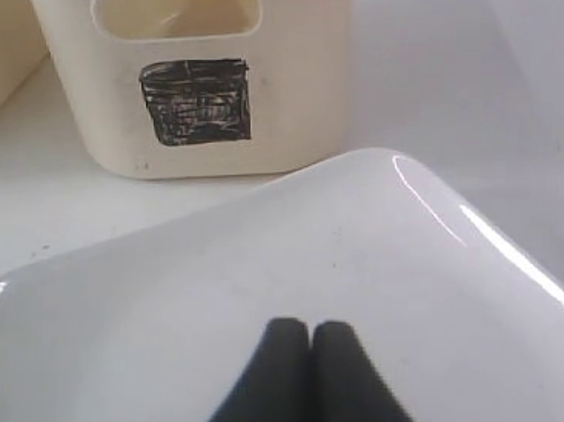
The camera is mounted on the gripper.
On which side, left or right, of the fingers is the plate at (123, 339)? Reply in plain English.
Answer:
Aligning the TCP with the plate at (123, 339) requires a shift to the left.
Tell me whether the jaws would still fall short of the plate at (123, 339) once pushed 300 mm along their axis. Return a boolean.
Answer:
False
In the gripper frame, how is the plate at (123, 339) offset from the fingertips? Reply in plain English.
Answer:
Measured from the fingertips in the end effector's frame, the plate at (123, 339) lies 77 mm to the left, 114 mm down and 183 mm forward.
